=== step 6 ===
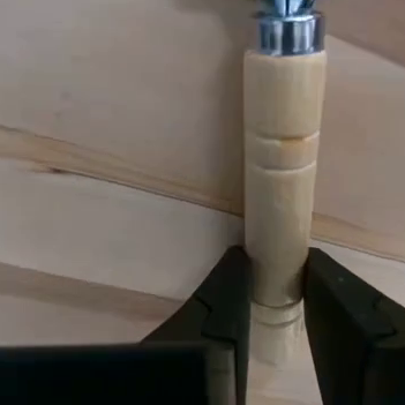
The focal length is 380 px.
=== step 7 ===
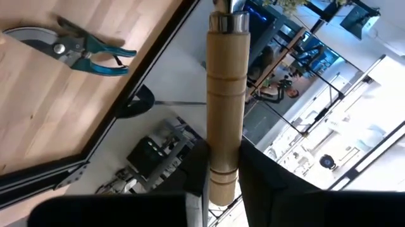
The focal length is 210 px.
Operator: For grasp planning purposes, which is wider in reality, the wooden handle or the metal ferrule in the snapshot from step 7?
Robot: The wooden handle.
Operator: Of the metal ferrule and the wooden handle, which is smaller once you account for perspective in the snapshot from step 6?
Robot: The metal ferrule.
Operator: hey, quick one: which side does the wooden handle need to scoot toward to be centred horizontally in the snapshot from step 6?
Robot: Left.
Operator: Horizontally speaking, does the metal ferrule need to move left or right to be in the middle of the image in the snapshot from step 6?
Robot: Left.
